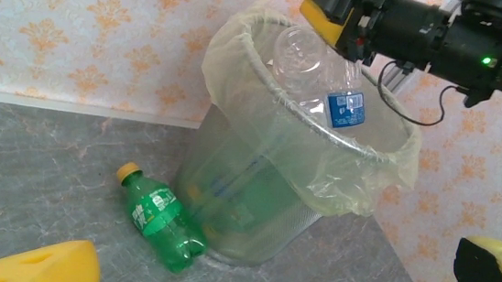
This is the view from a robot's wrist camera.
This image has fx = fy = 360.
### Would a small move of the gripper to the camera's left take it farther from the orange cap at (130, 168)?
no

### If the camera pans left, will the bottle at (160, 218) drift toward the middle of the frame?
yes

### If one arm comes in from the left edge of the photo and another from the right, which arm is nearer to the bottle at (160, 218), left or right?
left

